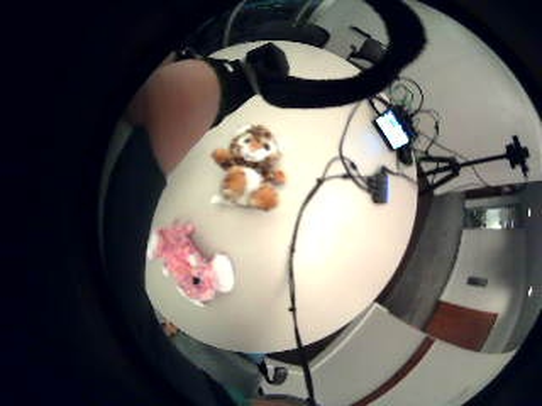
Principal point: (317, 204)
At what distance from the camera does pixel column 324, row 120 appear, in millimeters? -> 338 mm
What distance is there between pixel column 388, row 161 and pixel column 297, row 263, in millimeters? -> 419 mm
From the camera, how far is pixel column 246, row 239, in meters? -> 0.247 m
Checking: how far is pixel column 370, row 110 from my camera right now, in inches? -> 16.5 in
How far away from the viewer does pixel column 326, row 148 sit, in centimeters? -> 33.0 cm
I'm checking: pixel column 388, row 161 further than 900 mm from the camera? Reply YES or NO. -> NO
